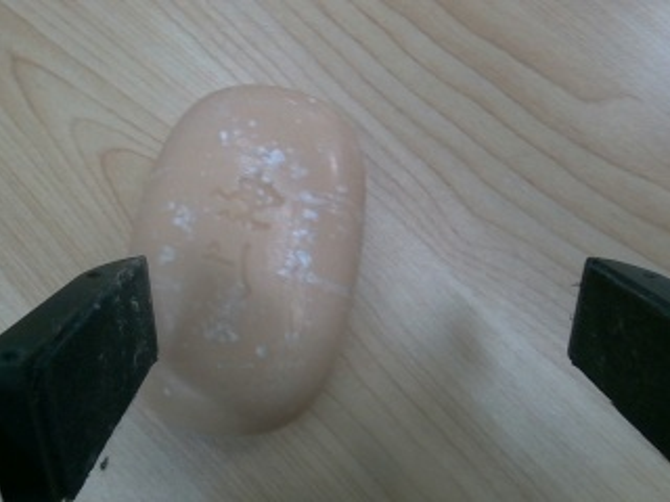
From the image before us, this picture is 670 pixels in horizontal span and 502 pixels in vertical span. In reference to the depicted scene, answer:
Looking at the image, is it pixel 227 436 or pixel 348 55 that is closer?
pixel 227 436

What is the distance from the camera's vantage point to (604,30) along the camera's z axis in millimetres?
152

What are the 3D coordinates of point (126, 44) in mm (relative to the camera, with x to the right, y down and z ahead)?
(-68, -68, 147)

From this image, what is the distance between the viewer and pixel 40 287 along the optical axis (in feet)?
0.42

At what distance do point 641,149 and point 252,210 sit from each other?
0.400 feet

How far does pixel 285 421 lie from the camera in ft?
0.38

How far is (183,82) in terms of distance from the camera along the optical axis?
144 millimetres

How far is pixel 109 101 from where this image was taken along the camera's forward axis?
14.2 cm

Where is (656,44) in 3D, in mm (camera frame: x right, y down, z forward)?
(106, -68, 151)

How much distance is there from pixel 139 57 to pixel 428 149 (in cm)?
9.8

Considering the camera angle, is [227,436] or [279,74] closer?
[227,436]

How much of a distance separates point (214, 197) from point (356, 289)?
47 mm

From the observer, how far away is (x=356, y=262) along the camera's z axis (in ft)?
0.41

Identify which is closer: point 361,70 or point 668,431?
point 668,431

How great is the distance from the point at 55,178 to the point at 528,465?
0.16m

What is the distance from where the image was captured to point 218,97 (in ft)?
0.41

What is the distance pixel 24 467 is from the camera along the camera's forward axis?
0.06m

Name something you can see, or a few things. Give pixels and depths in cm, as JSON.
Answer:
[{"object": "soap bar", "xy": [250, 252], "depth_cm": 11.3}]
